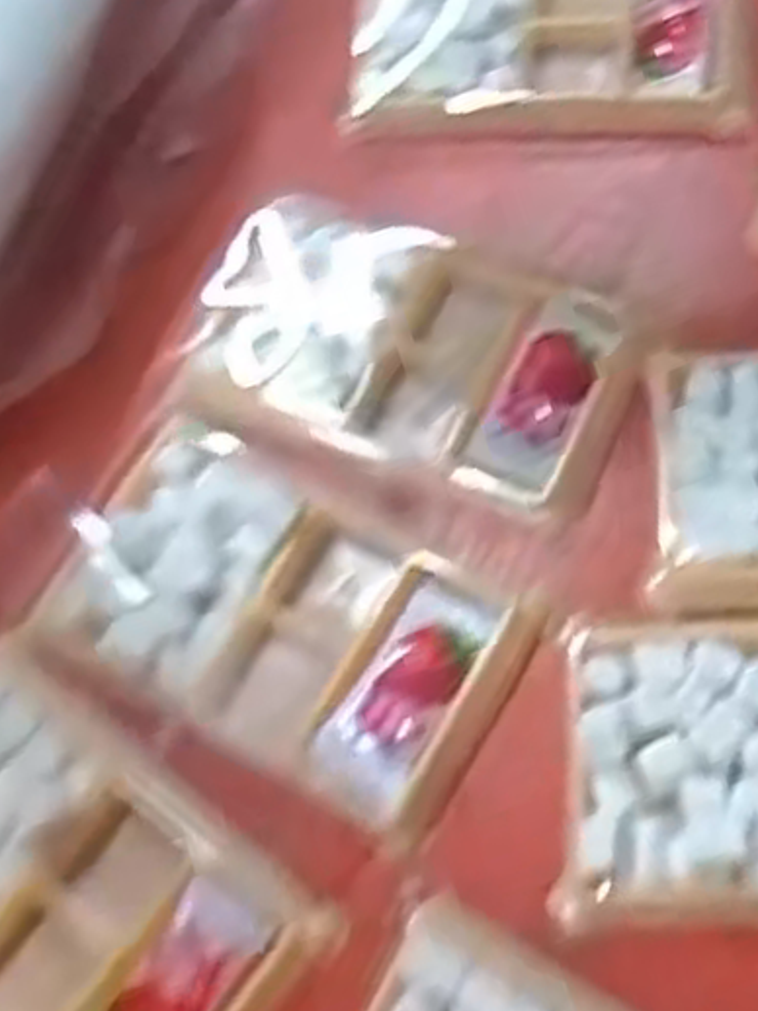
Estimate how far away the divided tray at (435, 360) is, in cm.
43.7
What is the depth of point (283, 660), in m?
0.40
